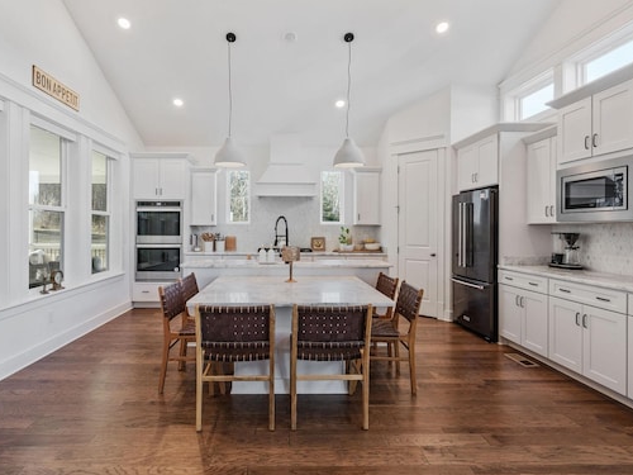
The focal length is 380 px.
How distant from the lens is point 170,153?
5.65 meters

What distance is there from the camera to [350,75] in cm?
513

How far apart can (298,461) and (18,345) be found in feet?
9.15

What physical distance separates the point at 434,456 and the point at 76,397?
8.29 feet

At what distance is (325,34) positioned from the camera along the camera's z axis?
4441mm

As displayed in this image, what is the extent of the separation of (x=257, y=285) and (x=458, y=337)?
268cm

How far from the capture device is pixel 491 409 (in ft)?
9.21

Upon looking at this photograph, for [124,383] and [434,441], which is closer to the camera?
[434,441]

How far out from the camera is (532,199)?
4295 millimetres

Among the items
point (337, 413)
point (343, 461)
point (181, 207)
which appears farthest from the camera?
point (181, 207)

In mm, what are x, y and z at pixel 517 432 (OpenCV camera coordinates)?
(1252, 1226, 2515)

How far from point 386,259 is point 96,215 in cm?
432

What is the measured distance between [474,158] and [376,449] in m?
3.76

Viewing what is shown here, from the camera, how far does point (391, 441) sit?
235cm

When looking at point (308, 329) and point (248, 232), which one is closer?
point (308, 329)

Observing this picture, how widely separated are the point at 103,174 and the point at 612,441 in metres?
5.87

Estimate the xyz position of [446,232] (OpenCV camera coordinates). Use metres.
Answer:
(1.77, -0.08, 5.37)

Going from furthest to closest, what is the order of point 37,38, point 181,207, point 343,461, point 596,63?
point 181,207, point 596,63, point 37,38, point 343,461

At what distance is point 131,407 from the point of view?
2.63 metres

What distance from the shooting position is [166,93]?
524 centimetres

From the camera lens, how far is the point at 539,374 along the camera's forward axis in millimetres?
3541

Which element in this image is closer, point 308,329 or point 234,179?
point 308,329

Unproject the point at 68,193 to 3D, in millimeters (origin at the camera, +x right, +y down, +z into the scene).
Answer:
(-2917, -523, 4192)
